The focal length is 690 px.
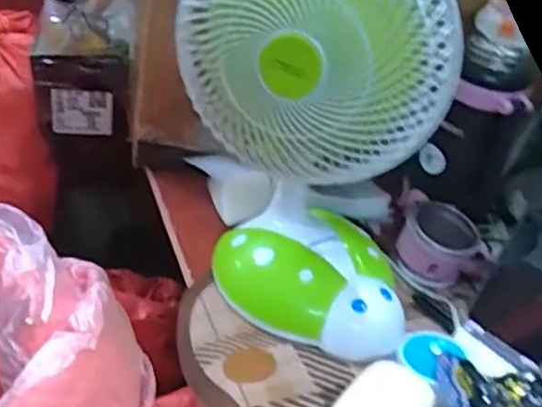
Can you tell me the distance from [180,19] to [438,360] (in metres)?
0.34

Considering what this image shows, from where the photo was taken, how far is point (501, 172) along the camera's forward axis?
73.4cm

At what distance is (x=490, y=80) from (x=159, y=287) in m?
0.50

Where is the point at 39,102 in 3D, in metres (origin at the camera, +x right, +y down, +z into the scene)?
(-0.288, -0.126, 0.836)

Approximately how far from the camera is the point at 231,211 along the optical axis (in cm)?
68.8

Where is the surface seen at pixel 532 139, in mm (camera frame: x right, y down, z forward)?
(271, -67, 730)

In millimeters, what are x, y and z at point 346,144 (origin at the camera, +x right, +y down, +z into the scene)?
(58, -45, 528)

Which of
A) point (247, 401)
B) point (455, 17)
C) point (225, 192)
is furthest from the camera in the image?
point (225, 192)

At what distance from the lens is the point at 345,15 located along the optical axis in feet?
1.51

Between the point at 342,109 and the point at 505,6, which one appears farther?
the point at 505,6

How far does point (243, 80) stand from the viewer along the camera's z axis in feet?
1.66

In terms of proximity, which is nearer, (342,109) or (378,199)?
(342,109)

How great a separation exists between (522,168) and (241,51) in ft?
1.25

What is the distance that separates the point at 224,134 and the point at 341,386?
0.22 meters

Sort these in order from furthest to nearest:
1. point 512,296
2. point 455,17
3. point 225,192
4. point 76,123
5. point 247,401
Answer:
point 76,123
point 225,192
point 512,296
point 247,401
point 455,17

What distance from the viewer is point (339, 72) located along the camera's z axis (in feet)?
1.56

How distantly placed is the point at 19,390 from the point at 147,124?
40.7 cm

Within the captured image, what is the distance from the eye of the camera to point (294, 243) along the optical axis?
62.6 cm

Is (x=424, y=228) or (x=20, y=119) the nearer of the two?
(x=424, y=228)

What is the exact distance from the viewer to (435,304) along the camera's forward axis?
666 mm

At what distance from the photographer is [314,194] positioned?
0.69 metres

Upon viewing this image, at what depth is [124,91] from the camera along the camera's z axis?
2.619ft

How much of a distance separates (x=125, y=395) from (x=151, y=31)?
38.1cm
